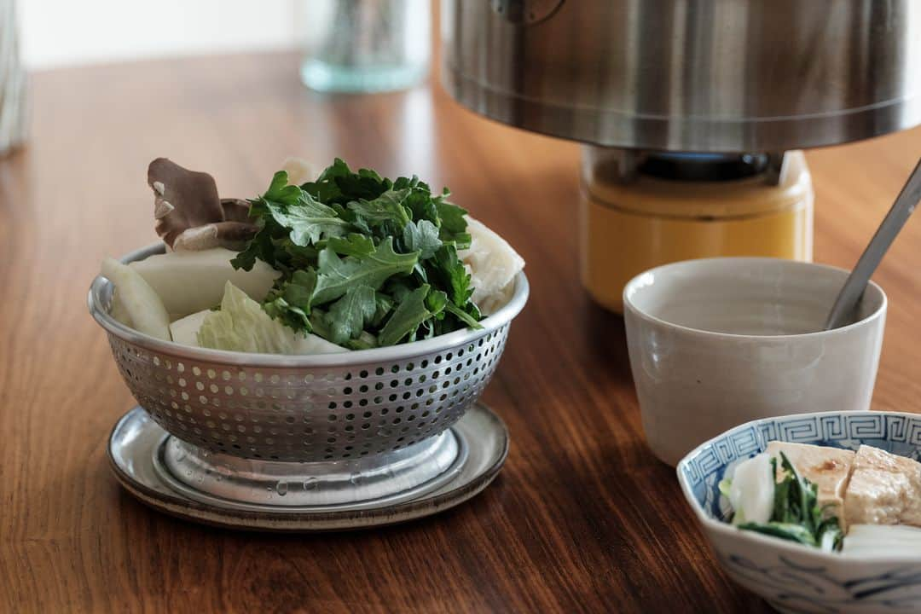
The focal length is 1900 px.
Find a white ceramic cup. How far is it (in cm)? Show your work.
Pixel: (744, 346)
Edges: (631, 359), (882, 329)
Apparent span = √((882 − 631)² + (359 − 329)²) = 253 px
Real span ≈ 11.3 cm
Depth = focal length × real span ÷ apparent span = 1900 × 11.3 ÷ 253 = 84.9 cm
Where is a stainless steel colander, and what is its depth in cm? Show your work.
Pixel: (306, 396)
Edges: (133, 392), (479, 396)
Apparent span = √((479 − 133)² + (396 − 392)²) = 346 px
Real span ≈ 14.7 cm
Depth = focal length × real span ÷ apparent span = 1900 × 14.7 ÷ 346 = 80.7 cm
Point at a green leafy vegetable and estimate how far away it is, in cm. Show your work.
Pixel: (363, 257)
Edges: (251, 217), (472, 289)
Apparent span = √((472 − 251)² + (289 − 217)²) = 232 px
Real span ≈ 10.0 cm
Depth = focal length × real span ÷ apparent span = 1900 × 10.0 ÷ 232 = 81.9 cm
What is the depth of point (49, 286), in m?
1.148
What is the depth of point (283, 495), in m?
0.828
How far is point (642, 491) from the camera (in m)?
0.865
